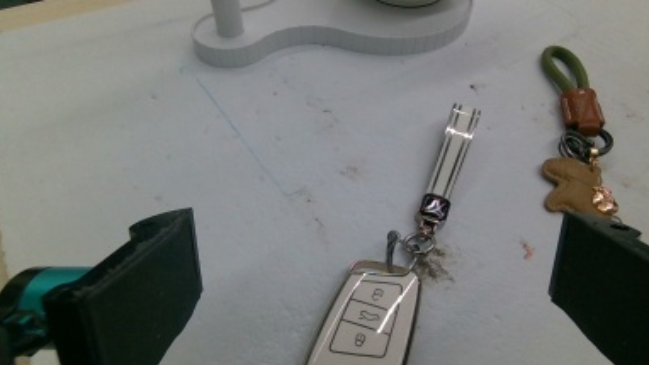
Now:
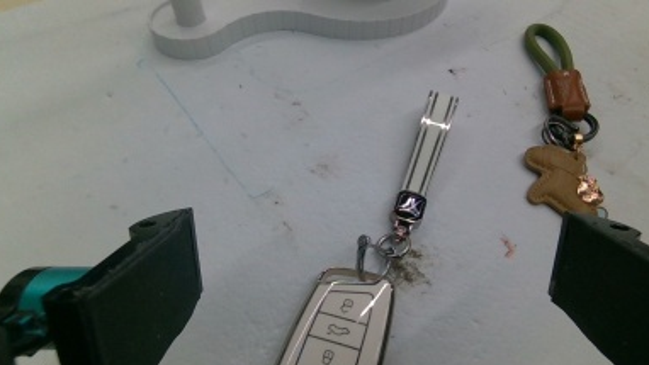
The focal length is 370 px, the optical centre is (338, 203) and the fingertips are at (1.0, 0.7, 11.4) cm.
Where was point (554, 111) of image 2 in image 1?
[570, 126]
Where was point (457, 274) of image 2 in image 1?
[479, 272]
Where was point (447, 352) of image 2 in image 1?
[469, 343]
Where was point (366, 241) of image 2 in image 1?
[395, 236]
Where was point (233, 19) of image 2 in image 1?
[269, 32]
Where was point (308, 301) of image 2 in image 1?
[340, 290]
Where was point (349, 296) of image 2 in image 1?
[379, 286]
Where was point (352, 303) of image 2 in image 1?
[382, 292]
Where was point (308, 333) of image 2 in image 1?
[341, 318]
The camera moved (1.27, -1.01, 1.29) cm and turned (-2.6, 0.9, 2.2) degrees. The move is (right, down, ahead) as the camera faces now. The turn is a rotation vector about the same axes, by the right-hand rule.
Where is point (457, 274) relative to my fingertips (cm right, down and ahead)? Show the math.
Same point in image 1: (479, 272)
Lens distortion: small
Corrected for the turn = (479, 272) rotated by (2.6, -0.9, -2.2) degrees = (474, 249)
Parallax in y = 249 - 274 = -25 px
Pixels from centre = 249 - 203 = 46 px
Depth = (focal length * move down - pixels from centre * move ahead) / parallax = (370 * (-1.01) - 46 * 1.29) / (-25) = (-373.7 - 59.34) / (-25) = -433.04 / (-25) = 17.3 cm
Right of the camera = (x - centre x) * depth / focal length = (457 - 338) * 17.3 / 370 = 5.6 cm
Down from the camera = (y - centre y) * depth / focal length = (274 - 203) * 17.3 / 370 = 3.3 cm
From the fingertips = (right, down, depth) - fingertips = (5.6, 3.3, 17.3) - (1.0, 0.7, 11.4) = (4.6, 2.6, 5.9) cm
Would the fingertips close on that exact spot? no
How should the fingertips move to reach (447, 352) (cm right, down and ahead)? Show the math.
Same point in image 1: (469, 343)
Lens distortion: small
Corrected for the turn = (469, 343) rotated by (2.6, -0.9, -2.2) degrees = (465, 319)
Parallax in y = 319 - 352 = -33 px
Pixels from centre = 319 - 203 = 116 px
Depth = (focal length * move down - pixels from centre * move ahead) / parallax = (370 * (-1.01) - 116 * 1.29) / (-33) = (-373.7 - 149.64) / (-33) = -523.34 / (-33) = 15.9 cm
Right of the camera = (x - centre x) * depth / focal length = (447 - 338) * 15.9 / 370 = 4.7 cm
Down from the camera = (y - centre y) * depth / focal length = (352 - 203) * 15.9 / 370 = 6.4 cm
From the fingertips = (right, down, depth) - fingertips = (4.7, 6.4, 15.9) - (1.0, 0.7, 11.4) = (3.7, 5.7, 4.5) cm
Would the fingertips close on that exact spot? no
